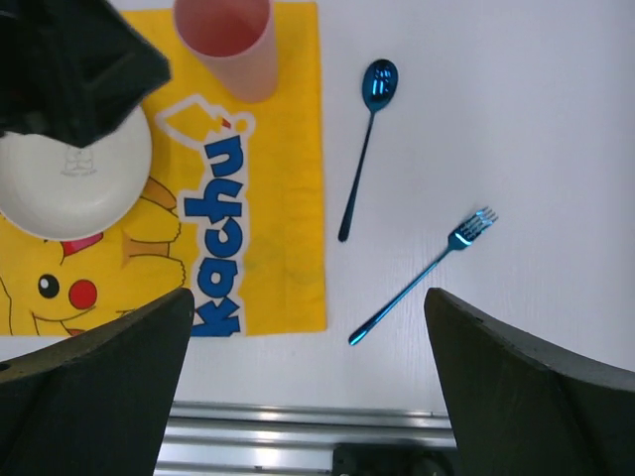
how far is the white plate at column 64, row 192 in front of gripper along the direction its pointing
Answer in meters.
Close to 0.257 m.
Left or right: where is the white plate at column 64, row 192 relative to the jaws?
left
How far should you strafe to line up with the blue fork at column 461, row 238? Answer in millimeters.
Approximately 167 mm right.
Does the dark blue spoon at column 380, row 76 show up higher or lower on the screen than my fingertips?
In the picture, the dark blue spoon at column 380, row 76 appears higher than the fingertips.
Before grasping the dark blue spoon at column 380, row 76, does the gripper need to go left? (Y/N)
N
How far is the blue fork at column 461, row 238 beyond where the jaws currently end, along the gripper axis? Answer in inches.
I'd say 7.9 in.
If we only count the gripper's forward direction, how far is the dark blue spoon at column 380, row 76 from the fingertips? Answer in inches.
13.1 in more.
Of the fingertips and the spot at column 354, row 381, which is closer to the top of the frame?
The fingertips are nearer the top of the frame than the spot at column 354, row 381.
